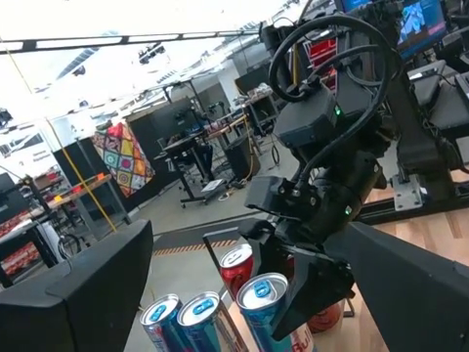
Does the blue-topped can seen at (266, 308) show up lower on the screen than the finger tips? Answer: yes
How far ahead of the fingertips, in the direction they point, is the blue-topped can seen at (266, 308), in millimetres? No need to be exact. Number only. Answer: 131
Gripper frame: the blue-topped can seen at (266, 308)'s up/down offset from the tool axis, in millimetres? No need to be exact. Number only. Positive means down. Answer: 151
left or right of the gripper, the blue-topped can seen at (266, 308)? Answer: right
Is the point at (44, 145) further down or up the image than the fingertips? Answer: up
